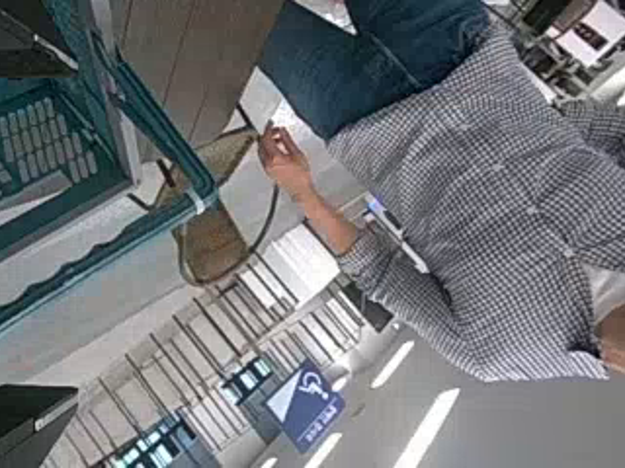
The Euclidean distance from the point at 524,272 to the handle seen at 161,127 measures 613 mm.
Of the two, the point at 73,172 and the handle seen at 161,127, the farther is the point at 73,172.
The distance separating the point at 557,145 and the point at 557,221 is roughly 124 mm.
Along the camera's viewing axis, the point at 293,400 is 3684 mm out.
A straight line from the point at 293,400 to the point at 73,172 would be 3636 mm long.
